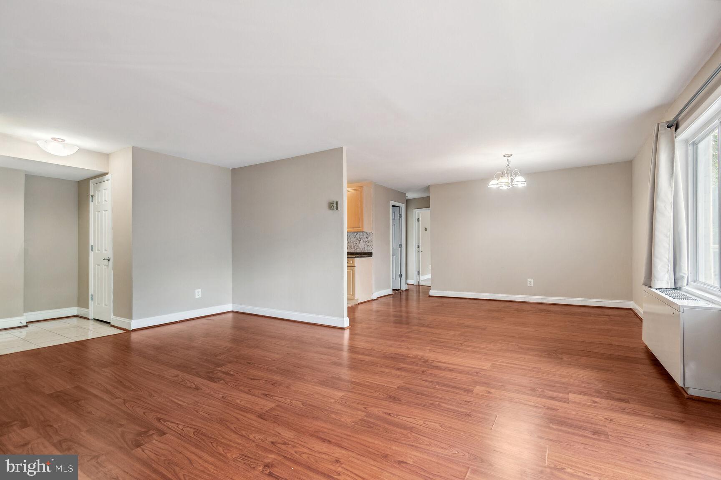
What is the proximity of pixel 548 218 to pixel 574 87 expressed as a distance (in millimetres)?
3838

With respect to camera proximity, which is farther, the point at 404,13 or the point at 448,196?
the point at 448,196

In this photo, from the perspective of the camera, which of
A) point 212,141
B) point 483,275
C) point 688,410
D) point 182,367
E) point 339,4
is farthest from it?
point 483,275

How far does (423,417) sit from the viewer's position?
7.11 ft

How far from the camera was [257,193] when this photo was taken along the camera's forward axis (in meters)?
5.52

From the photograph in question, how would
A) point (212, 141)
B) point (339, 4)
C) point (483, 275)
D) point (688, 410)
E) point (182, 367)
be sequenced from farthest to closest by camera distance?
point (483, 275) → point (212, 141) → point (182, 367) → point (688, 410) → point (339, 4)

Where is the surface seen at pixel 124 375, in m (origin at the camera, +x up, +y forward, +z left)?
(-1.18, 2.93, 2.05)

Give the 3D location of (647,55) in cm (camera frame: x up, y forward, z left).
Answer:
(129, 236, -201)

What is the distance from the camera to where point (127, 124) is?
367 centimetres

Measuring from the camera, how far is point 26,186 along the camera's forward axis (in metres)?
5.08

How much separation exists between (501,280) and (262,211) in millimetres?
4688

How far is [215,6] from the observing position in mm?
1876

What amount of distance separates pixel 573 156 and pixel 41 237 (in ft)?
27.3

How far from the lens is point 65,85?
275 centimetres

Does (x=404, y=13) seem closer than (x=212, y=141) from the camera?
Yes

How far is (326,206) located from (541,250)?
4.18m

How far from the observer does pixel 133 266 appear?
4.50 meters

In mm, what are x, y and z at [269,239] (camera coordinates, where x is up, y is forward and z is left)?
(10, 5352, 1439)

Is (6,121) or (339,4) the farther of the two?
(6,121)

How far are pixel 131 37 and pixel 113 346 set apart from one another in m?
3.26

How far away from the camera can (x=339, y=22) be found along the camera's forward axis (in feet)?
6.61

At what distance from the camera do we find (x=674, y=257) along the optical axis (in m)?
3.11

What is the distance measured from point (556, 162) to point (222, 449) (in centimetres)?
599
